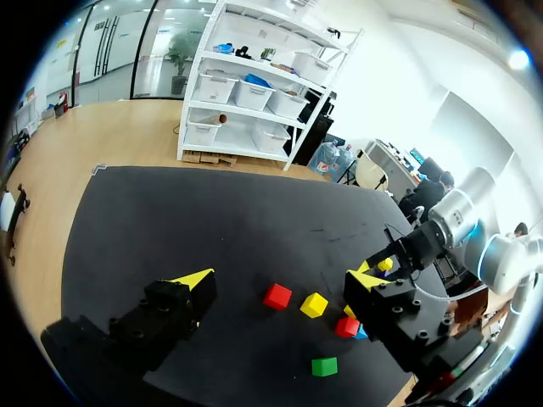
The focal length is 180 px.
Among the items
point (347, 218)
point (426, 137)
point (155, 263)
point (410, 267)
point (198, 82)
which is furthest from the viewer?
point (426, 137)

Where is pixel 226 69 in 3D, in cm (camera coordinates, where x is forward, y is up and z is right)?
(126.0, 129.6, -50.4)

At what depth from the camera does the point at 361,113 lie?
232.9cm

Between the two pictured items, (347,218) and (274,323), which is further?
(347,218)

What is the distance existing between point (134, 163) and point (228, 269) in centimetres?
163.3

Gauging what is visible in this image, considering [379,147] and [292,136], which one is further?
[379,147]

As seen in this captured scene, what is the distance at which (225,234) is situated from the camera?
313mm

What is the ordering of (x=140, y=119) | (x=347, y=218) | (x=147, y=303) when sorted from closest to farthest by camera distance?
(x=147, y=303) < (x=347, y=218) < (x=140, y=119)

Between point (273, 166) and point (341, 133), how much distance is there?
141.7 centimetres

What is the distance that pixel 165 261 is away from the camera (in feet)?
0.75

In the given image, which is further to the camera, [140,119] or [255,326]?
[140,119]

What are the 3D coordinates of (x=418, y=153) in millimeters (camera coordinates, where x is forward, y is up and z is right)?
(2711, 1094, 2838)

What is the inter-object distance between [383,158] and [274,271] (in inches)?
144.43

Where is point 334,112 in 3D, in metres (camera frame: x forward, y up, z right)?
(2.257, 1.388, 0.803)

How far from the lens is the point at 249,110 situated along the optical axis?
129.8cm

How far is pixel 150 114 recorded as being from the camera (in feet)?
5.82

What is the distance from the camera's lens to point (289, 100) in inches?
52.79

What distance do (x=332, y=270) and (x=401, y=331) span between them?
333mm

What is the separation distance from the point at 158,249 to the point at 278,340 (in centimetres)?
23.9

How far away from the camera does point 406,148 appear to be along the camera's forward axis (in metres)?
3.03

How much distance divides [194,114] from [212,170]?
1.40 m

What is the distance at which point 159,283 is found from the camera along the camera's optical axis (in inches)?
2.64

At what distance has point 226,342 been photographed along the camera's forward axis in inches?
7.47
